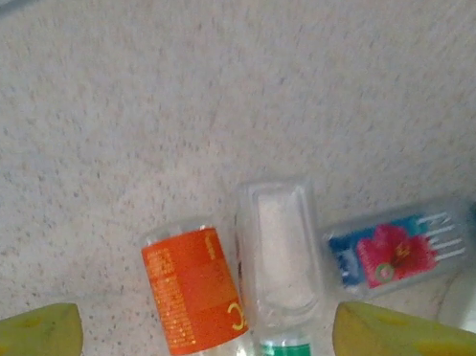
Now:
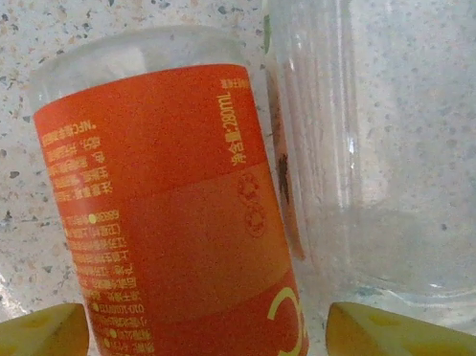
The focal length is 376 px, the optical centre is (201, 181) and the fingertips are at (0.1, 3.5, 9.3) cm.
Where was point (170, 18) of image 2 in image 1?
[196, 210]
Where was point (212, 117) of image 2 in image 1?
[203, 245]
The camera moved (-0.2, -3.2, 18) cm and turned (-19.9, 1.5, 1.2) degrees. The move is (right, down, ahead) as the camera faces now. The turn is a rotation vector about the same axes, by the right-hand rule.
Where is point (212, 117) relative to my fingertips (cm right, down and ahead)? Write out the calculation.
In image 1: (203, 245)
Lens distortion: too large to triangulate
Depth ≈ 8.2 cm
Right of the camera = (x − centre x) × depth ÷ focal length = (212 − 201) × 8.2 ÷ 376 = 0.2 cm
Down from the camera = (y − centre y) × depth ÷ focal length = (117 − 181) × 8.2 ÷ 376 = -1.4 cm
From the fingertips = (right, down, depth) − fingertips = (0.2, -1.4, 8.2) − (0.1, 3.5, 9.3) = (0.1, -4.9, -1.1) cm
Between the fingers? no
